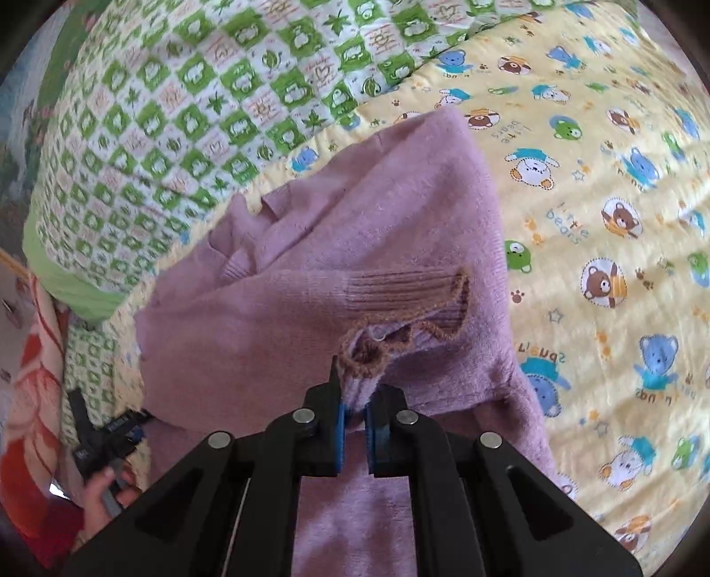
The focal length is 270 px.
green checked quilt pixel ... (x=187, y=116)
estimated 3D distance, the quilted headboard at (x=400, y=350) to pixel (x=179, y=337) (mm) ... no quilted headboard visible
